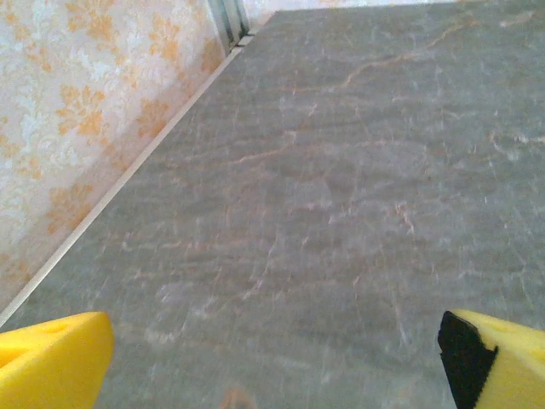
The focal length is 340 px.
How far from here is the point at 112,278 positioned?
226mm

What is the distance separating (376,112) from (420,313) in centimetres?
16.7

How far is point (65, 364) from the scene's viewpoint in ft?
0.252

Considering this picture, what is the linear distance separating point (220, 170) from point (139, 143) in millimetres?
168

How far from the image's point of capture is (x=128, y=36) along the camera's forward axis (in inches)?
13.85

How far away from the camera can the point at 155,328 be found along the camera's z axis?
195 mm

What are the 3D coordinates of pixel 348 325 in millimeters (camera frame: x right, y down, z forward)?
(41, 62, 172)

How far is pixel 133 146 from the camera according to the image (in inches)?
15.07

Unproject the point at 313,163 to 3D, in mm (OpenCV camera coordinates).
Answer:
(34, -32, 253)

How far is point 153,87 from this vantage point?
1.298 feet

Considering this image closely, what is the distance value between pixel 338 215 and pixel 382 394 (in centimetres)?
10.4

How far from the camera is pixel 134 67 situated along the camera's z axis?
0.367 metres

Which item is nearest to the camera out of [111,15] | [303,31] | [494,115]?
[494,115]

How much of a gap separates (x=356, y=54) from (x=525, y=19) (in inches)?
6.06

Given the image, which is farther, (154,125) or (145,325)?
(154,125)

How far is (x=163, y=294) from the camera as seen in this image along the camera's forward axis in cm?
20.9

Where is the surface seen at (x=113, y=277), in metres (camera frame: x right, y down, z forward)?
(-0.105, 0.049, 0.227)

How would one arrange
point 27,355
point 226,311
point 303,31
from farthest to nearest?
point 303,31 > point 226,311 > point 27,355

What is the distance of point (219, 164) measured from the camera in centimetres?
27.7

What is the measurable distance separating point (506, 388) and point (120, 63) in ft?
1.296

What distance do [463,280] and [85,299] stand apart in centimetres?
22.9

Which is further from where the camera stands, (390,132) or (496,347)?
(390,132)
